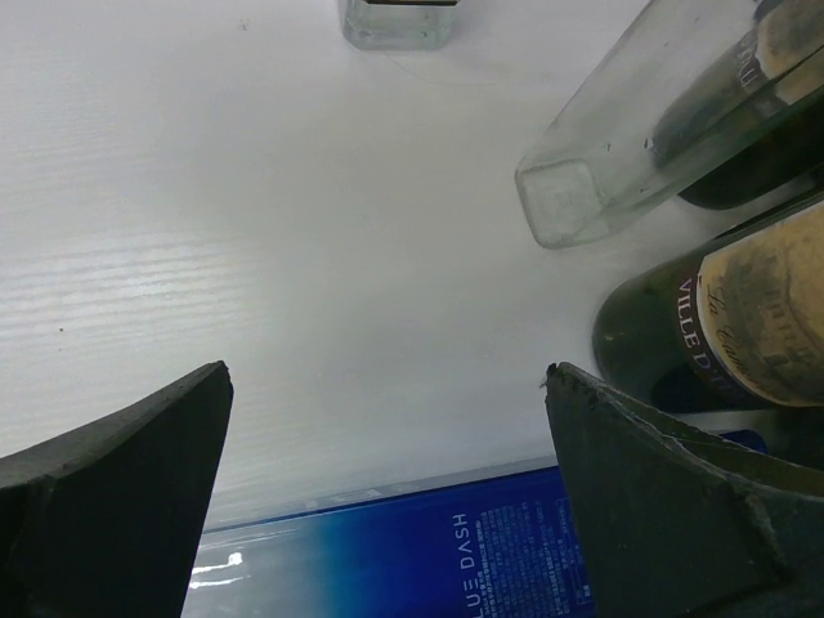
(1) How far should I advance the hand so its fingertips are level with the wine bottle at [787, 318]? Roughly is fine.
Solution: 3 cm
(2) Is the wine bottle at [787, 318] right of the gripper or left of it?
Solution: right
